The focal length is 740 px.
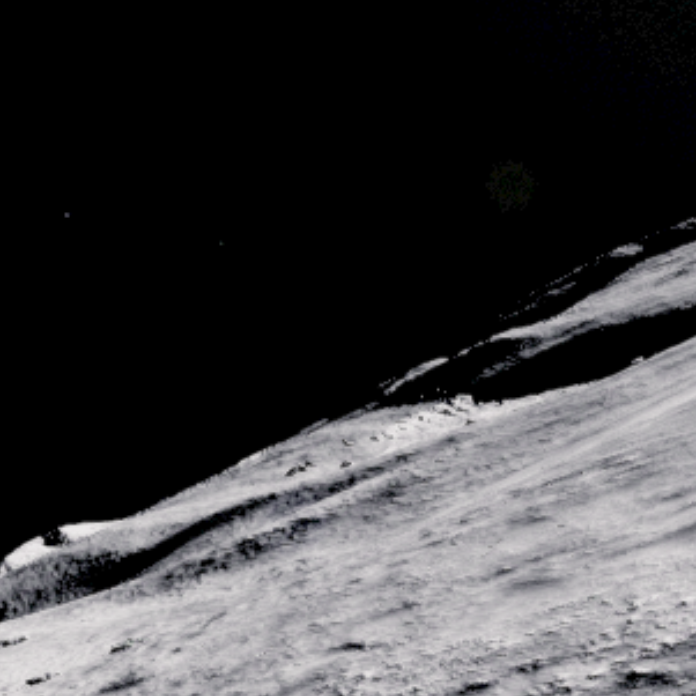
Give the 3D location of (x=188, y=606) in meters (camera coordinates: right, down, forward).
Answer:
(-9.79, 16.54, 48.71)

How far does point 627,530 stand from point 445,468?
5792 centimetres

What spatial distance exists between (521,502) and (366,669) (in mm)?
7884

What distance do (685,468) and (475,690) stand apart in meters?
6.42

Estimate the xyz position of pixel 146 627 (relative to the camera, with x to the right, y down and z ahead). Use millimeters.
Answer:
(-10882, 15642, 42922)

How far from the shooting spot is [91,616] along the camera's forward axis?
64929 millimetres

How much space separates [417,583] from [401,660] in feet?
12.4

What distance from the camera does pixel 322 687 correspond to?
21.9 ft

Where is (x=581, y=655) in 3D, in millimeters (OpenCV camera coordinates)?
(1416, 1842, 4334)

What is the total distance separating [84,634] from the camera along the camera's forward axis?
49.0 m

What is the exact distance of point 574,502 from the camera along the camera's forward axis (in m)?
10.9

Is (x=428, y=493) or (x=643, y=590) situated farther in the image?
(x=428, y=493)

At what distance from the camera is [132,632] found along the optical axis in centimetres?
4265

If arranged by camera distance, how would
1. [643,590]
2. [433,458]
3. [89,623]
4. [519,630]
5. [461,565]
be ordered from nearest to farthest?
[643,590] → [519,630] → [461,565] → [89,623] → [433,458]

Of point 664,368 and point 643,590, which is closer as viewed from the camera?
point 643,590

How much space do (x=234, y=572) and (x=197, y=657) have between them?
171 feet

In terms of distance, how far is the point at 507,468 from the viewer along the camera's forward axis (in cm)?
4816

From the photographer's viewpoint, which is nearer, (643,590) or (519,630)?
(643,590)

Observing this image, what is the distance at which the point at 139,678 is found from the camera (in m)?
12.2

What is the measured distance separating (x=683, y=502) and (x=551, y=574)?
194 cm

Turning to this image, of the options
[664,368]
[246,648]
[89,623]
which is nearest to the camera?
[246,648]

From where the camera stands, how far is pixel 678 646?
3770 millimetres

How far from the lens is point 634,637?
13.9 ft
